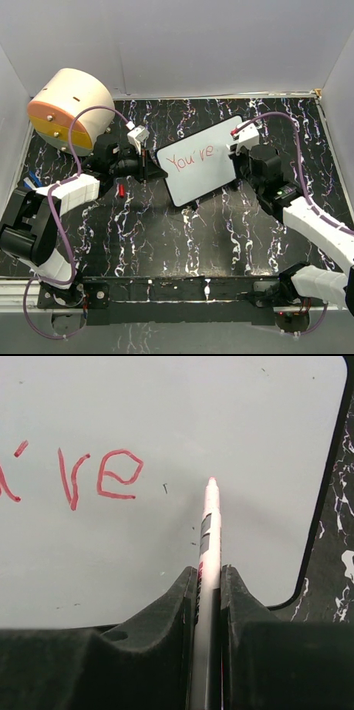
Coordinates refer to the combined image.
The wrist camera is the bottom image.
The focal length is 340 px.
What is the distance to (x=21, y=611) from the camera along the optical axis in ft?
0.862

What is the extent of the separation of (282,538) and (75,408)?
15.7cm

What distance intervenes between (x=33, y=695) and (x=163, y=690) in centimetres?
3.8

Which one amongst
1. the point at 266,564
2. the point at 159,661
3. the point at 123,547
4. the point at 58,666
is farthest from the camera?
the point at 266,564

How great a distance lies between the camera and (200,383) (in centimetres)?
17.4

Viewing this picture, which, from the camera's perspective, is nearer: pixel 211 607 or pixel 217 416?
pixel 211 607

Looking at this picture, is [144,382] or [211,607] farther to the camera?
[144,382]

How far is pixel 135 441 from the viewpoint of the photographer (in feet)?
0.625

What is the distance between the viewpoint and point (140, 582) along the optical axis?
256 millimetres

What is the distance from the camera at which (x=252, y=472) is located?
20.6cm

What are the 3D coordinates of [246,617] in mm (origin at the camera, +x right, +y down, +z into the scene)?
(18, 22, 86)

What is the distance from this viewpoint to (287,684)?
29 mm

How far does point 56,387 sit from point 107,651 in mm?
162

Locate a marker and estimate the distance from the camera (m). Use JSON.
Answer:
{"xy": [209, 523], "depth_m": 0.162}

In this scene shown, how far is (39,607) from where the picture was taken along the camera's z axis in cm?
26.2

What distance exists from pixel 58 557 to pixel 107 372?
123 millimetres

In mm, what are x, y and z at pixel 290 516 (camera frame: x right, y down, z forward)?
(80, -12, 228)

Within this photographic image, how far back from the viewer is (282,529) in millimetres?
234
